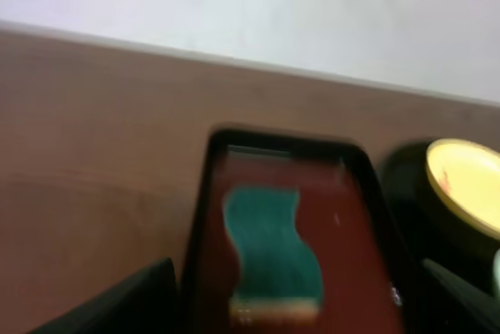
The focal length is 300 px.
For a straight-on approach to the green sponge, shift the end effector 1.2 cm to the left and 11.8 cm down.
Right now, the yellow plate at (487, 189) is 43.4 cm from the gripper tips.
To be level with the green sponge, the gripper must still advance 10.0 cm.
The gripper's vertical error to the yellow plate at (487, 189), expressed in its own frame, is 14.5 cm down.
